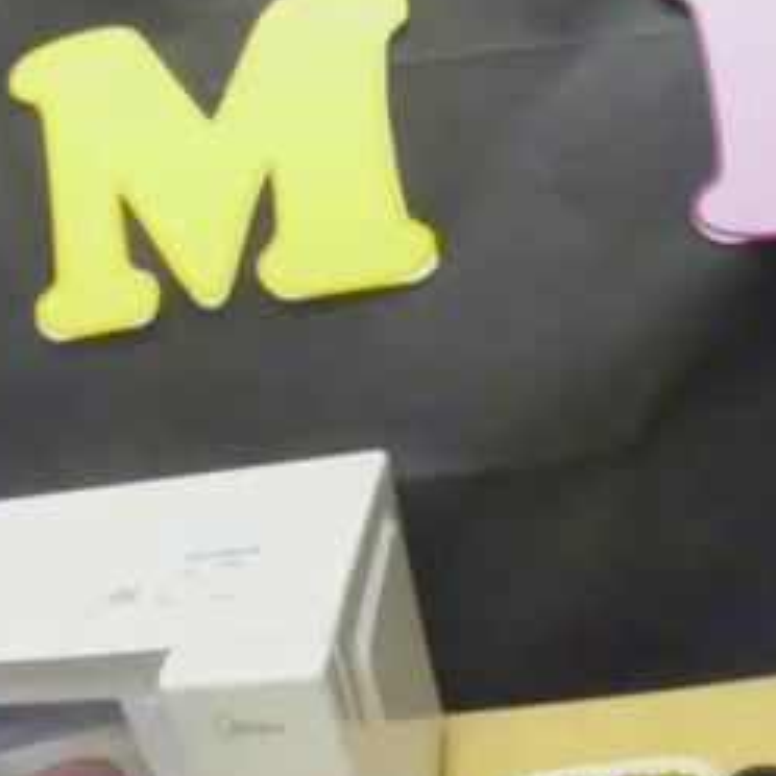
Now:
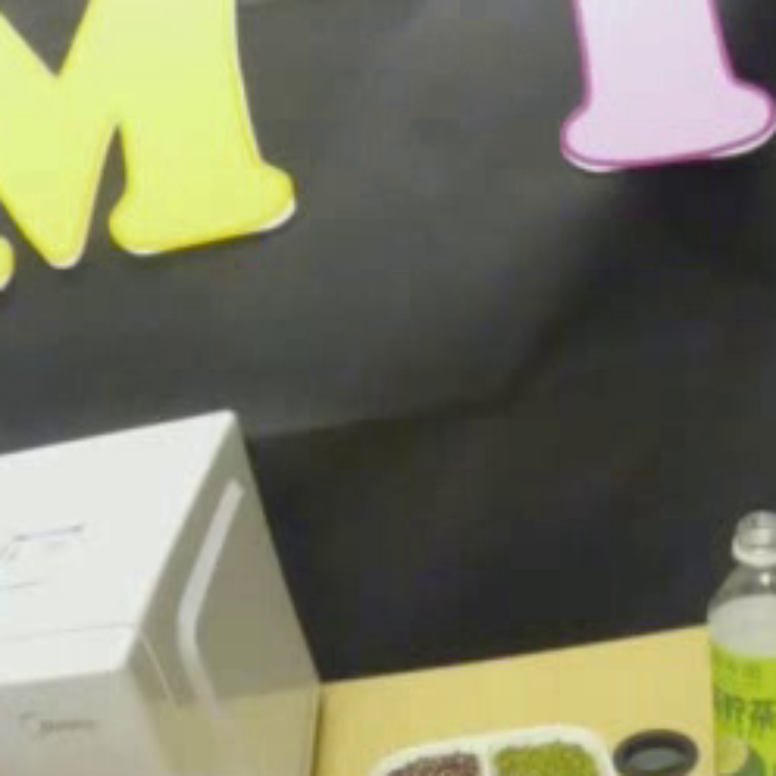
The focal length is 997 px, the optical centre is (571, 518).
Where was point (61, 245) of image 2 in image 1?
[208, 284]
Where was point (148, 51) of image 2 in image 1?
[301, 101]
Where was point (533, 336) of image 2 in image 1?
[658, 393]
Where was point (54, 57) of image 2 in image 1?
[208, 101]
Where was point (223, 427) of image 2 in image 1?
[377, 464]
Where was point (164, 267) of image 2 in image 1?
[309, 312]
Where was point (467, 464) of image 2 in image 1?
[589, 511]
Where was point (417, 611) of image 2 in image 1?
[539, 650]
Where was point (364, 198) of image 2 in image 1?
[504, 256]
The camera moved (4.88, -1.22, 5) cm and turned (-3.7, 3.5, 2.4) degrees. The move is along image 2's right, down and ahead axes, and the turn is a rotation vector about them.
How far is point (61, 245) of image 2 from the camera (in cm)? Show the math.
Match in image 1: (208, 284)
Lens distortion: too large to triangulate
Depth ≈ 72.3 cm
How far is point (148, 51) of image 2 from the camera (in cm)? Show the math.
Match in image 1: (301, 101)
Lens distortion: too large to triangulate
Depth ≈ 68.6 cm
